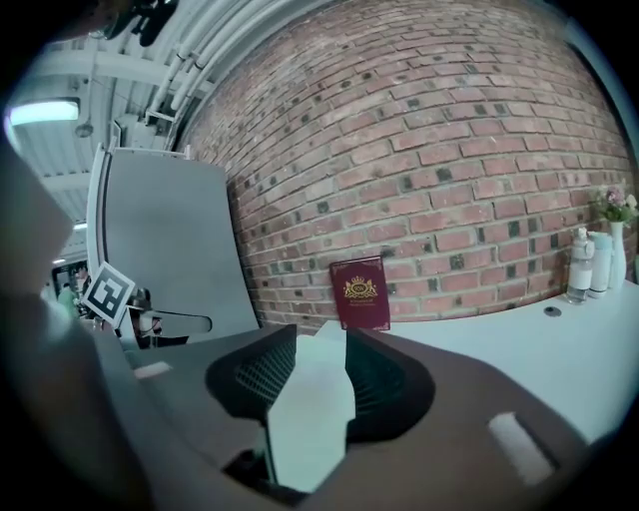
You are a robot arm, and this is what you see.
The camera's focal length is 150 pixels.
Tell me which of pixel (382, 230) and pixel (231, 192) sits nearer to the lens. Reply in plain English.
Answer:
Of pixel (382, 230) and pixel (231, 192), the lower depth value goes to pixel (382, 230).
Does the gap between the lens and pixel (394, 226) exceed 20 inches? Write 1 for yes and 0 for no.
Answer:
0
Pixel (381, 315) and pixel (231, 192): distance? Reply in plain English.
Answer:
Between pixel (381, 315) and pixel (231, 192), the distance is 33.9 inches.
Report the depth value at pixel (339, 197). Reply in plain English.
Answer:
From the lens, pixel (339, 197) is about 17.2 inches away.
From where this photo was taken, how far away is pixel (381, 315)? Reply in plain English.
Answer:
Pixel (381, 315) appears at a camera distance of 15.3 inches.
